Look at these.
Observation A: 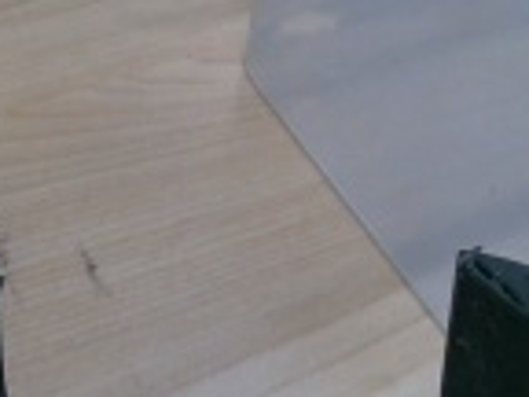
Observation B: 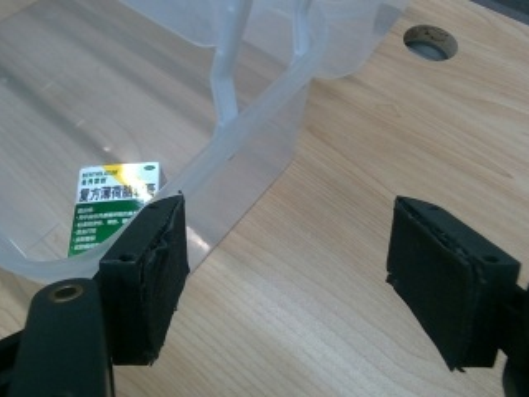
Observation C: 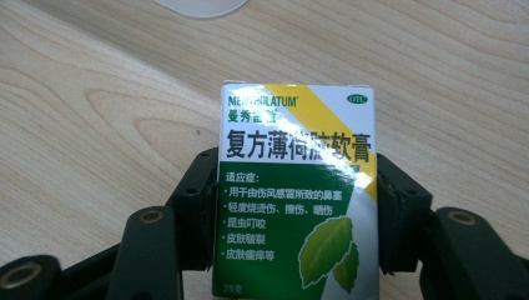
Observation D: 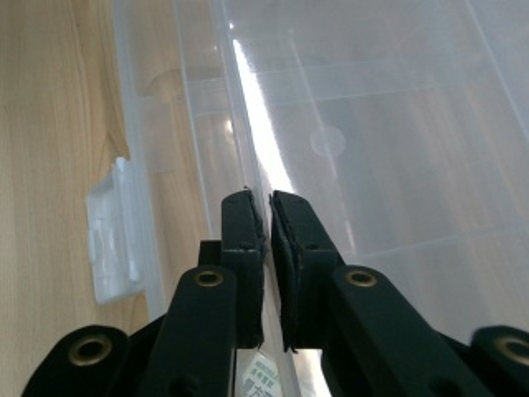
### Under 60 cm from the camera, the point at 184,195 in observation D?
Yes.

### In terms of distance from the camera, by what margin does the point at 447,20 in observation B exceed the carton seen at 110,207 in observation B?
16.4 cm.

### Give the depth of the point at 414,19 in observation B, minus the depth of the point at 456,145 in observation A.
15.2 cm.

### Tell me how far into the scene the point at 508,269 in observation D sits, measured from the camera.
20.2 cm.

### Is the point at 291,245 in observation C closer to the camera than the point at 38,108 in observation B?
Yes.

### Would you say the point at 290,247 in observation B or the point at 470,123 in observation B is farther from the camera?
The point at 470,123 in observation B.

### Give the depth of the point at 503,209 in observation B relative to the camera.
25.4 cm.

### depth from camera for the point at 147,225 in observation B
8.1 cm.

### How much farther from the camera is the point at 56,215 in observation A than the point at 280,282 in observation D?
13.5 cm.

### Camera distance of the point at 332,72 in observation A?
22.7 cm.

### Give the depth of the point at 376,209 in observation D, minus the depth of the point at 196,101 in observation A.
-5.8 cm.

